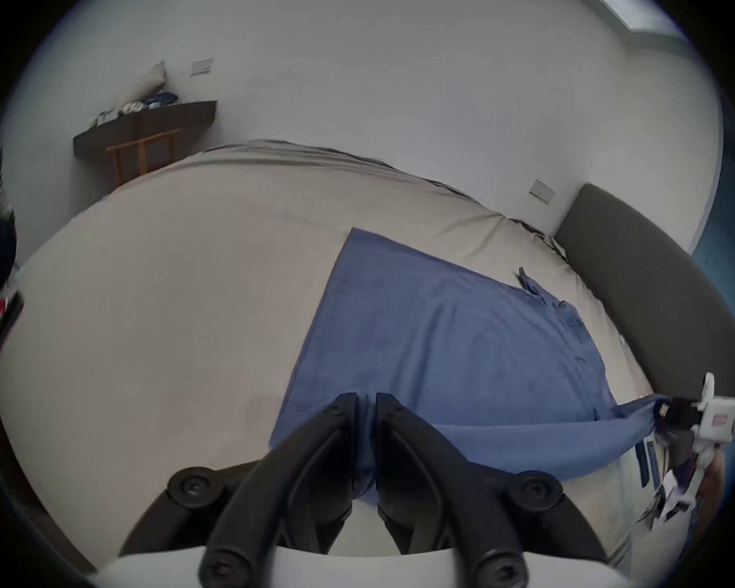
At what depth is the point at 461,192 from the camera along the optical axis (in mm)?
1136

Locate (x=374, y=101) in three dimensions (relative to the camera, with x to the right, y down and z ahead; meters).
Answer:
(0.035, -0.951, 0.883)

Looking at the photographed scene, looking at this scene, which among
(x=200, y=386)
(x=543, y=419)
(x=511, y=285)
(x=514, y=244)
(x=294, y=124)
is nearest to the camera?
(x=200, y=386)

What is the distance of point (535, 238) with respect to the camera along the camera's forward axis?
104.3 centimetres

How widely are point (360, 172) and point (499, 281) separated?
2.180ft

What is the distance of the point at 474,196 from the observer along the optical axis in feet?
3.763

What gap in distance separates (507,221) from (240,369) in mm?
1338

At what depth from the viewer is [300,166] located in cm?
73.2

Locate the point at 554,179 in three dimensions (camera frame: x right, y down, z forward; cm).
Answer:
(110.8, -68.6, 96.5)

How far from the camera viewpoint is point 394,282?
372 millimetres

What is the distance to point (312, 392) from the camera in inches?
8.33

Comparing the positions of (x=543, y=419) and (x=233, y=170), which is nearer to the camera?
(x=543, y=419)

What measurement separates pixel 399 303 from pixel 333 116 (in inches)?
44.38

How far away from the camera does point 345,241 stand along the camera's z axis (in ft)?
1.402

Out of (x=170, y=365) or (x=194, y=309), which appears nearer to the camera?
(x=170, y=365)

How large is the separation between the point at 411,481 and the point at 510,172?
144.0cm

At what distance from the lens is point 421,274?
0.414m

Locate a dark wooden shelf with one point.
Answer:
(146,122)
